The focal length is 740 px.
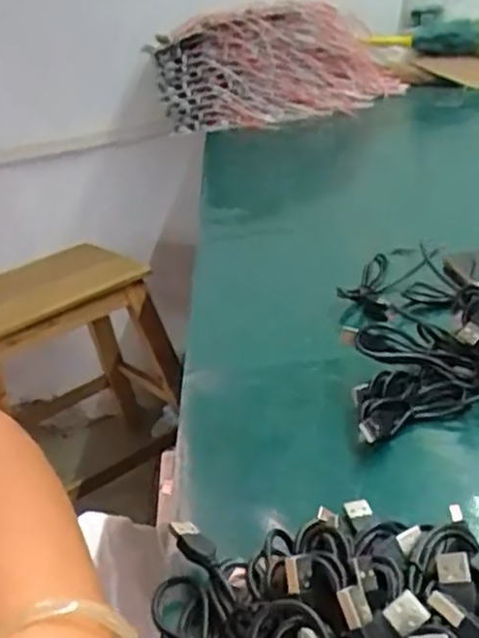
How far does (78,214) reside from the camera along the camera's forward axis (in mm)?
1586

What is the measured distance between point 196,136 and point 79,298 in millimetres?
367

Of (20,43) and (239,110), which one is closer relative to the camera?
(239,110)

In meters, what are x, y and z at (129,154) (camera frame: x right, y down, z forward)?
(-0.215, -0.323, 1.458)

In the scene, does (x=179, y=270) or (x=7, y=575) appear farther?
(x=179, y=270)

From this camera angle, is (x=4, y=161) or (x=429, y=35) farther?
(x=4, y=161)

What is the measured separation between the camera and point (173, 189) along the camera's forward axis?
4.706ft

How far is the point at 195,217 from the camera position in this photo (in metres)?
1.421

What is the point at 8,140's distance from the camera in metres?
1.576

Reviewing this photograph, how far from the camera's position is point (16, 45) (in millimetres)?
1521

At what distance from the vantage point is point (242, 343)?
44.98 inches

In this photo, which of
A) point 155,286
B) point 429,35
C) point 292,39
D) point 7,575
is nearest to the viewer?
point 7,575

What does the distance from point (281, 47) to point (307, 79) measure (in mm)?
75

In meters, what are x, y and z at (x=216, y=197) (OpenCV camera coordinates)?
(-0.036, -0.192, 1.168)

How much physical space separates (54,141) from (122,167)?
0.578 feet

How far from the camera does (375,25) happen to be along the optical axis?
1551 millimetres

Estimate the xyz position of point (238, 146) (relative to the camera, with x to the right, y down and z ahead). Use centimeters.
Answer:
(-0.2, -26.6, 114.5)

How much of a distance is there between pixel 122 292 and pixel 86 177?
0.318 meters

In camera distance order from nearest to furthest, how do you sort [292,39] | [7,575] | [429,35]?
[7,575] < [292,39] < [429,35]

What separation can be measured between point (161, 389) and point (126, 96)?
1.933 feet

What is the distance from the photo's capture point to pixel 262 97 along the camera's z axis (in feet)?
4.261

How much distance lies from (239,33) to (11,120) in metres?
0.592

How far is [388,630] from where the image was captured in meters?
0.253
